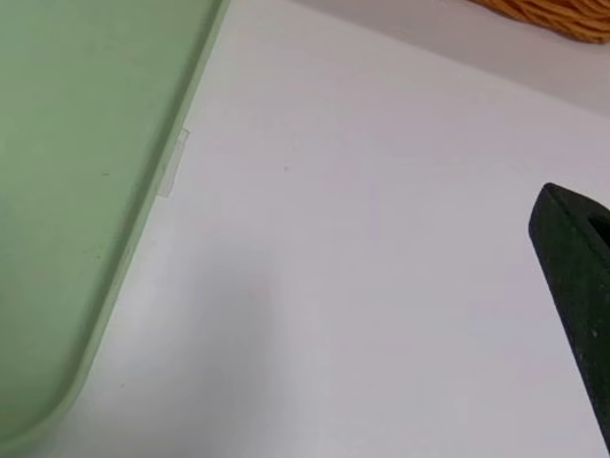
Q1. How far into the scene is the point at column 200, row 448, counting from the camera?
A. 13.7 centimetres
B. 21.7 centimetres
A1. B.

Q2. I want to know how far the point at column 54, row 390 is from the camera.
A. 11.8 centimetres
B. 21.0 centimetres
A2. B.

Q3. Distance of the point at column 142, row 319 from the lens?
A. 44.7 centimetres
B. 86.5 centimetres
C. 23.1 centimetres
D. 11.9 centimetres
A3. C.

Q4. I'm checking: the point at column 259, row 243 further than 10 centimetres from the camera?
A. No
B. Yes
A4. B.

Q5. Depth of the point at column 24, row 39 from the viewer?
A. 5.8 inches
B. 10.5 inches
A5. B.

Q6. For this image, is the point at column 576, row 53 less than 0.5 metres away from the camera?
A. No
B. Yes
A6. B.

